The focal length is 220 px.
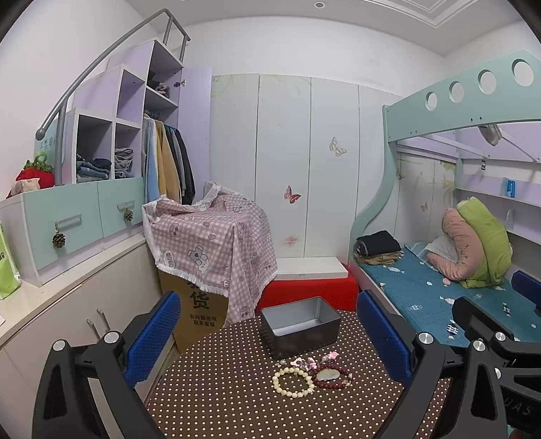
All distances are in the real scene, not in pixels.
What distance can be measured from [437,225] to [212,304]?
2.05 m

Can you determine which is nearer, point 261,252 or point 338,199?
point 261,252

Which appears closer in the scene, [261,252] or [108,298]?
[108,298]

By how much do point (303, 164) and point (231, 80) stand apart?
90.8cm

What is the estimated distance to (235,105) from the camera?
5.031 feet

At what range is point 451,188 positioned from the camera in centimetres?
161.1

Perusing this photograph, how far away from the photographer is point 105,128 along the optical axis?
0.74 m

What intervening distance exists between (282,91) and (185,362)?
1762 mm

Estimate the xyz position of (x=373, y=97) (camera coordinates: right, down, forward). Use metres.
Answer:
(0.861, -1.039, 1.501)

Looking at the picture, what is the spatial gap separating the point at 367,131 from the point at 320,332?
5.449ft

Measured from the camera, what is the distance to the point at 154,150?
1.05 m

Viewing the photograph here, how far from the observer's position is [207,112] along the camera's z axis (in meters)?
1.48

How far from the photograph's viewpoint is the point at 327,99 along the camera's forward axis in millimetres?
1523

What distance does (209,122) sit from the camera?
1.51m

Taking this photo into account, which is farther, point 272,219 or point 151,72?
point 272,219

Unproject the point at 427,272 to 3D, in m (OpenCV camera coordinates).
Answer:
(1.136, 0.365, 1.265)

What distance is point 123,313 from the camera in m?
0.69

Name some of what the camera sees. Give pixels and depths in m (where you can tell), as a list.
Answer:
- pale pendant (329, 375): 0.304 m
- round brown dotted table (234, 412): 0.237 m
- red bench (305, 287): 1.420 m
- pink checked cloth (209, 238): 0.925 m
- low cabinet (56, 312)
- cream bead bracelet (293, 382)
